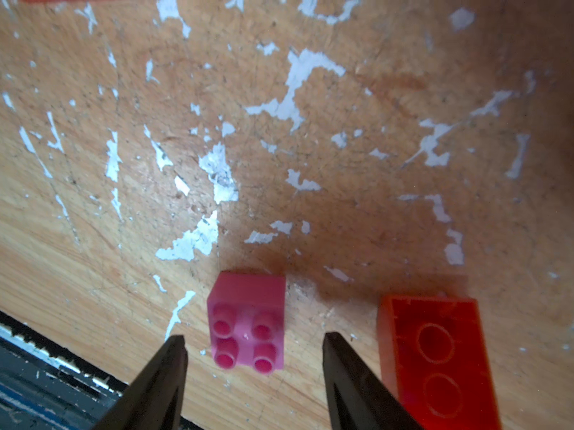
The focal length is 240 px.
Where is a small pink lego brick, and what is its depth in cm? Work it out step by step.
Pixel: (245, 302)
Edge pixels: (209, 322), (284, 324)
Apparent size = √((284 − 209)² + (324 − 322)²) = 75 px
Real size ≈ 3.0 cm
Distance = focal length × real size ÷ apparent size = 240 × 3.0 ÷ 75 = 9.6 cm
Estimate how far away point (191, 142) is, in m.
0.100
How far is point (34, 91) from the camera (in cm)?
10.4
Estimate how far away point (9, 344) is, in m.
0.166
